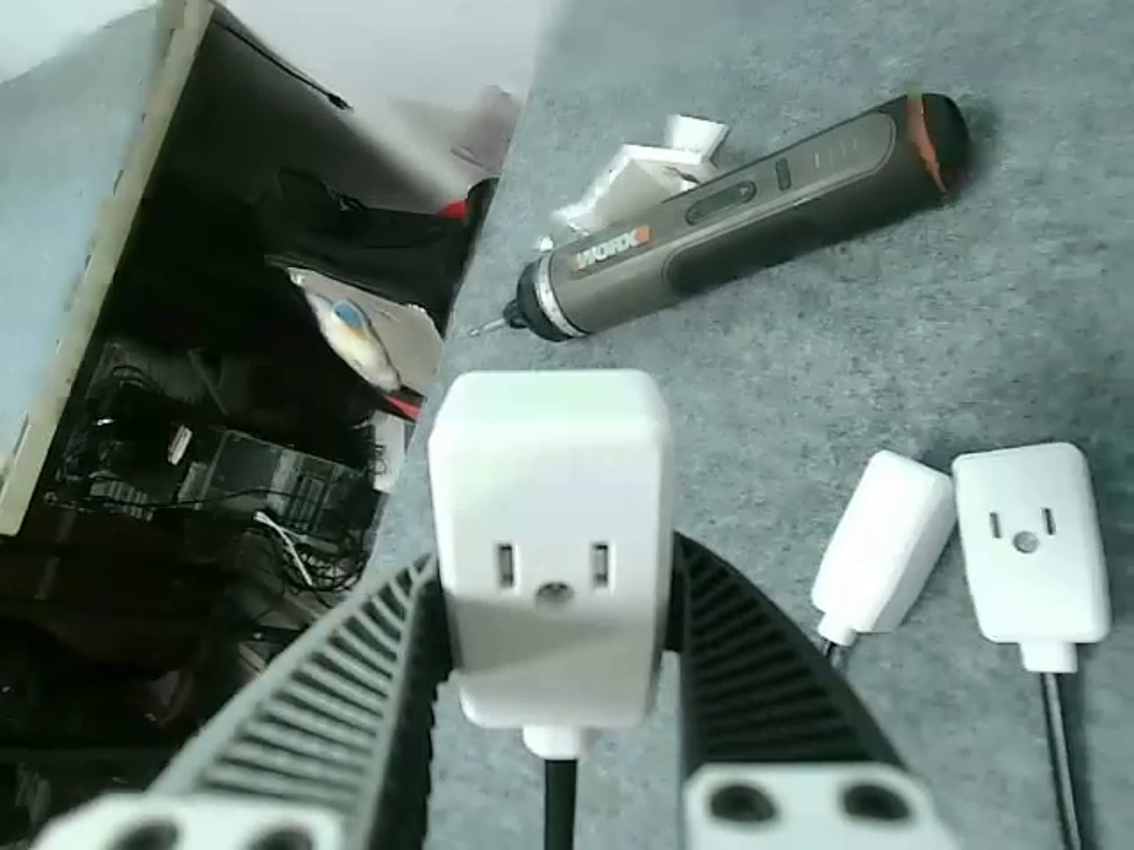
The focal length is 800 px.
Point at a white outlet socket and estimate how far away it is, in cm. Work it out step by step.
Pixel: (551, 533)
Endpoints: (439, 566), (670, 562)
Size in the image = √((670 - 439)² + (566 - 562)²) = 231 px
Real size ≈ 3.1 cm
Depth = focal length · real size / size in the image = 800 · 3.1 / 231 = 10.7 cm
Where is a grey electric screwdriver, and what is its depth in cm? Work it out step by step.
Pixel: (746, 211)
Endpoints: (514, 323), (966, 129)
Size in the image = √((966 - 514)² + (323 - 129)²) = 492 px
Real size ≈ 18.1 cm
Depth = focal length · real size / size in the image = 800 · 18.1 / 492 = 29.4 cm
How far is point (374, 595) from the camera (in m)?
0.109
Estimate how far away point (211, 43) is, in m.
1.002
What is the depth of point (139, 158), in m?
0.960
